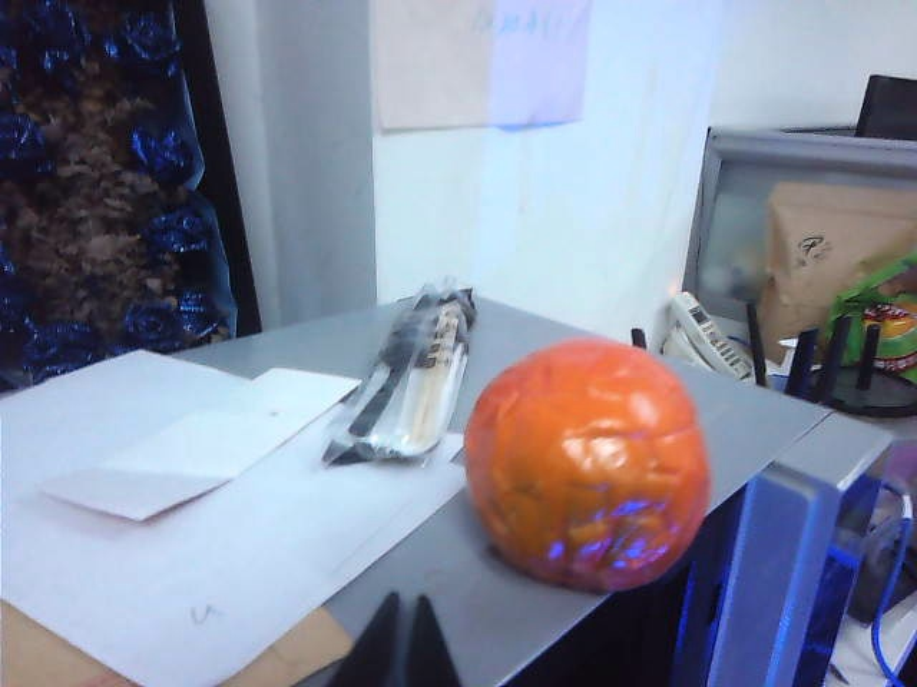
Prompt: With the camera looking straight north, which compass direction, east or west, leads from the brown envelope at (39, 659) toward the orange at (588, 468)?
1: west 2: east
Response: 2

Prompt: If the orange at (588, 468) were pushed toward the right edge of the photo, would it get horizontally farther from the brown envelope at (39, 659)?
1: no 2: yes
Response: 2

